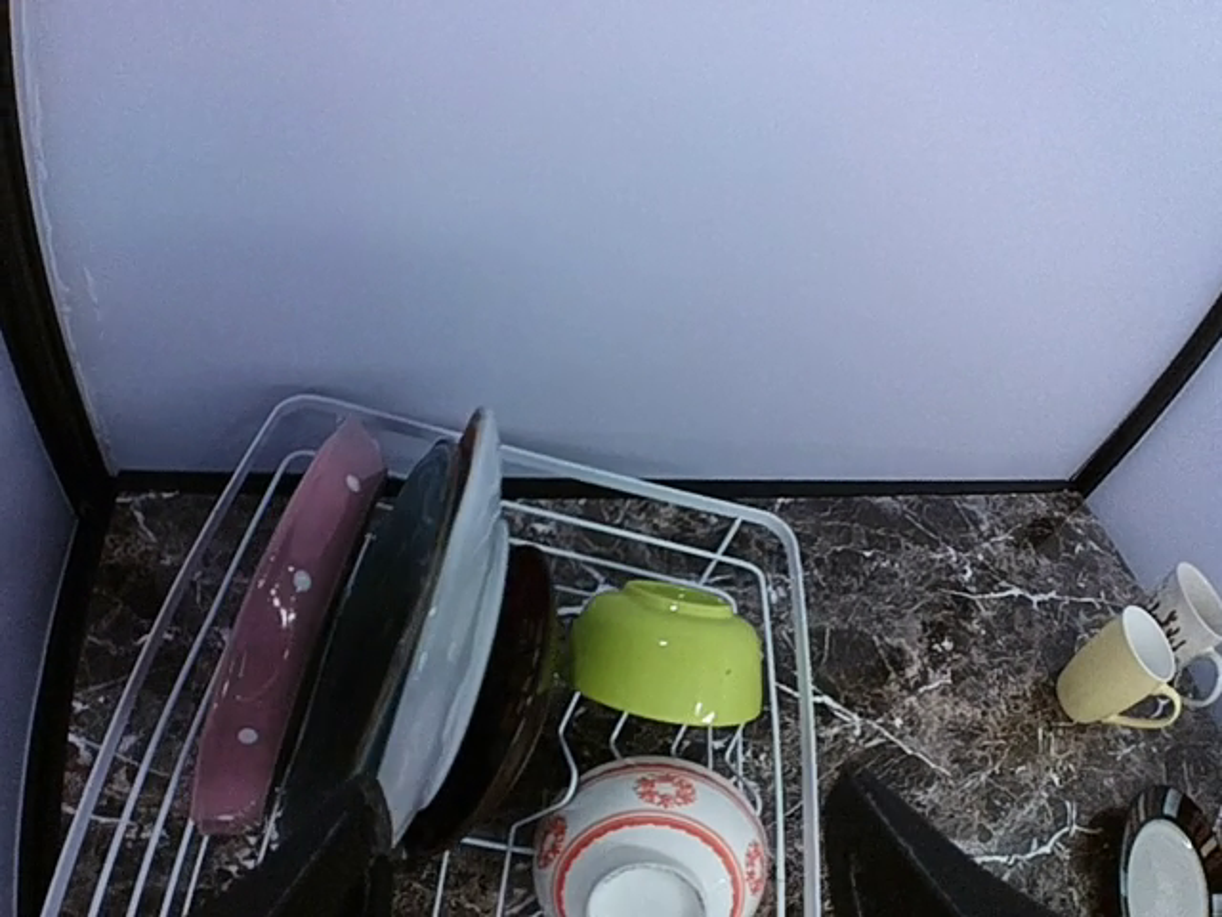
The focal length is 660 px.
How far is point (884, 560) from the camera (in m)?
0.551
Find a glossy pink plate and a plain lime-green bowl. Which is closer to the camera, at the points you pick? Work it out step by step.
Glossy pink plate: pixel (281, 616), depth ≈ 18.5 cm
Plain lime-green bowl: pixel (663, 650), depth ≈ 29.3 cm
Depths: 18.5 < 29.3
Answer: glossy pink plate
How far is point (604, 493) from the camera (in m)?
0.518
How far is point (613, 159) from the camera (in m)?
0.343
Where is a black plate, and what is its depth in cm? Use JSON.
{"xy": [510, 705], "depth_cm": 22.7}
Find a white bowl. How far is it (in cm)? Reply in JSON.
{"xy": [655, 835], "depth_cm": 23.8}
